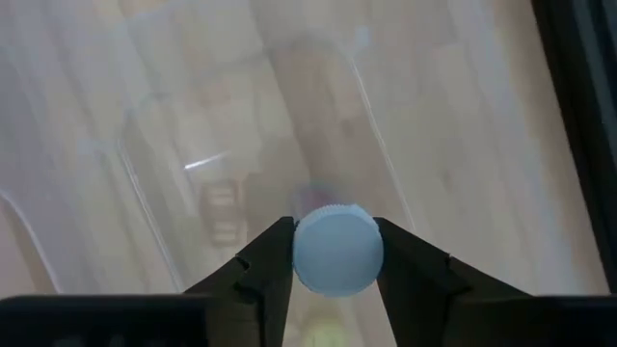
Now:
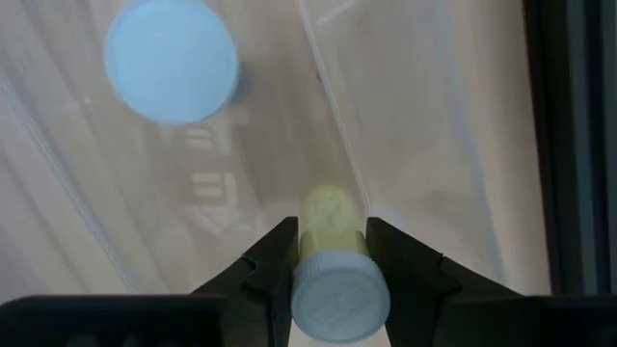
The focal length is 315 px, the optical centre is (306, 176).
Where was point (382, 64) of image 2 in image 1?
[460, 204]
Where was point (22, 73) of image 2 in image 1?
[169, 221]
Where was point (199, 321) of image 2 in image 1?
on the gripper
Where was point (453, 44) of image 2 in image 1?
[518, 186]
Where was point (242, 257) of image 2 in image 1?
on the gripper
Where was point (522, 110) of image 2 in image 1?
[584, 237]
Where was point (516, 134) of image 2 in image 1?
[582, 258]
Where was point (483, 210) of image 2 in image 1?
hidden
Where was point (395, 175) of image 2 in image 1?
hidden
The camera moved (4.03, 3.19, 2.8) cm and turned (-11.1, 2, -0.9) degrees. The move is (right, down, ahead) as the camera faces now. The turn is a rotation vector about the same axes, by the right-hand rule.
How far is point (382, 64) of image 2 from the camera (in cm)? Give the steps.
Match in image 1: (460, 204)
Lens distortion: small
Corrected for the turn = (460, 204) rotated by (11.1, -2, 0.9) degrees = (447, 145)
Shift in y = 145 - 64 = 81 px
Pixels from centre = 145 - 176 = -31 px
Depth = (focal length · move down - pixels from centre · move ahead) / shift = (315 · 3.19 - (-31) · 2.8) / 81 = (1004.85 - (-86.8)) / 81 = 1091.65 / 81 = 13.5 cm
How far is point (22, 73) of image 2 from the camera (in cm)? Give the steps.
Match in image 1: (169, 221)
Lens distortion: small
Corrected for the turn = (169, 221) rotated by (11.1, -2, 0.9) degrees = (157, 158)
Shift in x = 157 - 22 = 135 px
Pixels from centre = 157 - 306 = -149 px
Depth = (focal length · move right - pixels from centre · move ahead) / shift = (315 · 4.03 - (-149) · 2.8) / 135 = (1269.45 - (-417.2)) / 135 = 1686.65 / 135 = 12.5 cm
